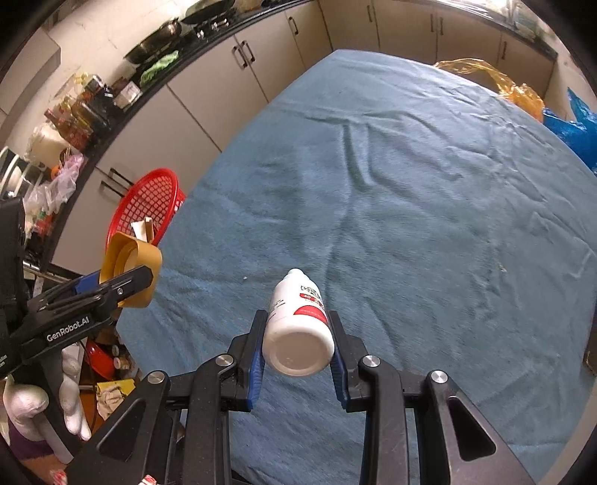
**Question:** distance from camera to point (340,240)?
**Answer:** 21.7 cm

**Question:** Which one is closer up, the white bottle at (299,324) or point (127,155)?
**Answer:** the white bottle at (299,324)

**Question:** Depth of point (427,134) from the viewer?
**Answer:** 22.7 cm

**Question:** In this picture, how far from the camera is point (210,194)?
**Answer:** 28.2 cm

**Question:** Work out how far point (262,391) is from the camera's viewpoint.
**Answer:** 19.1 cm

